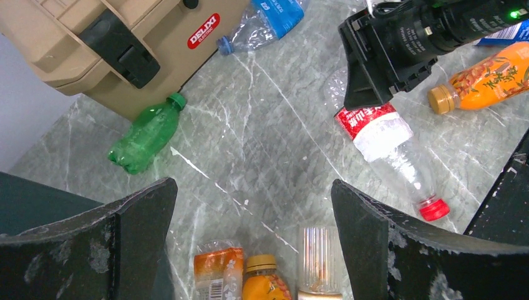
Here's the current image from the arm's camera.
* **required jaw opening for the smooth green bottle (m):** 0.064
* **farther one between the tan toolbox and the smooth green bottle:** smooth green bottle
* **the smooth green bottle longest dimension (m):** 0.158
